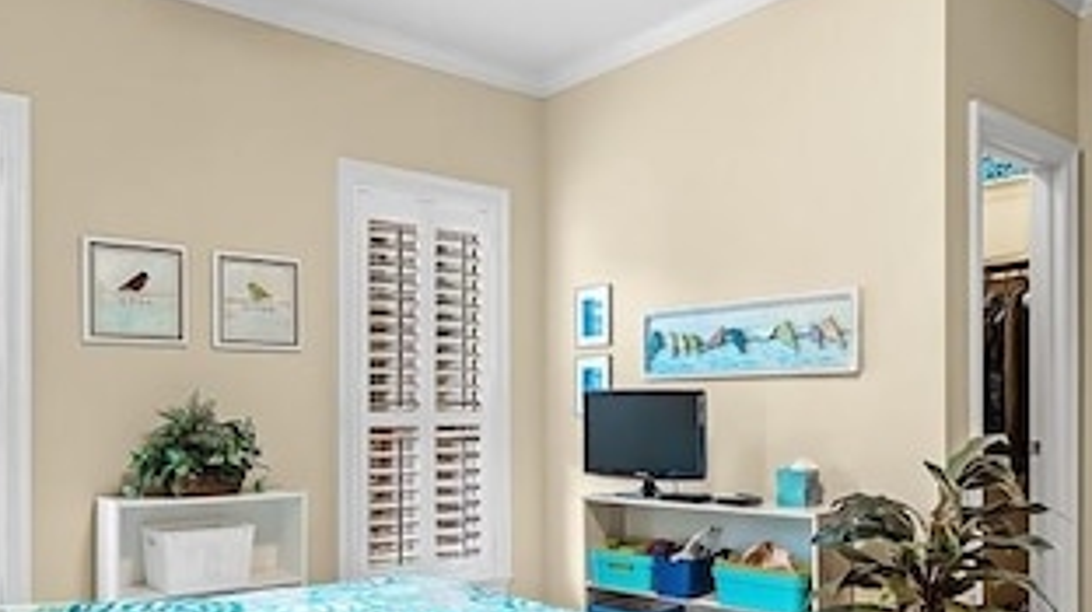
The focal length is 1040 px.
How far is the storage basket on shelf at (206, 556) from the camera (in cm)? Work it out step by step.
Edges: (144, 564), (253, 557)
True span: about 39.5 cm
Span in the image = sqrt((253 - 144)^2 + (564 - 557)^2) = 109 px
Distance = focal length * true span / span in the image = 1040 * 39.5 / 109 = 376.9 cm
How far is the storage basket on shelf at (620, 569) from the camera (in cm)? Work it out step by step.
Edges: (587, 569), (653, 569)
True span: about 28.0 cm
Span in the image = 653 - 587 = 66 px
Distance = focal length * true span / span in the image = 1040 * 28.0 / 66 = 441.2 cm
